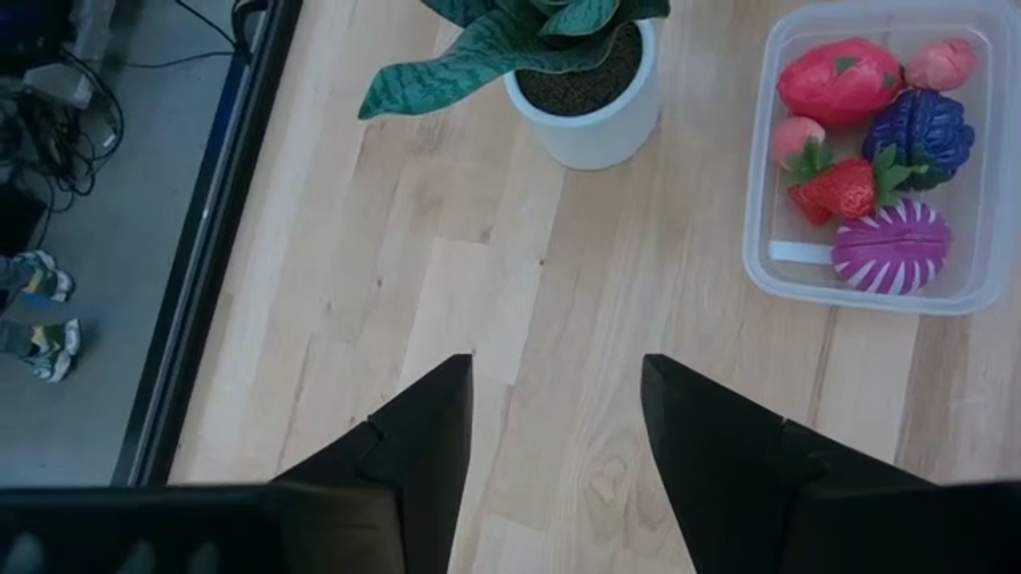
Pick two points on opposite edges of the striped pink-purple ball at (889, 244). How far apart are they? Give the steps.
Real span: about 4.7 cm
Edges: (875, 213), (911, 291)
Apparent span = sqrt((911 - 875)^2 + (291 - 213)^2) = 86 px
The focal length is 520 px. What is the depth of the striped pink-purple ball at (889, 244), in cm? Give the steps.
Depth = focal length * real span / apparent span = 520 * 4.7 / 86 = 28.4 cm
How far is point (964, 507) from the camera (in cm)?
3.9
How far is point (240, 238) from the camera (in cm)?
48.0
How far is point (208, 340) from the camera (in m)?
0.476
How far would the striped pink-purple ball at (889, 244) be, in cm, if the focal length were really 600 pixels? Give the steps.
Depth = focal length * real span / apparent span = 600 * 4.7 / 86 = 32.8 cm
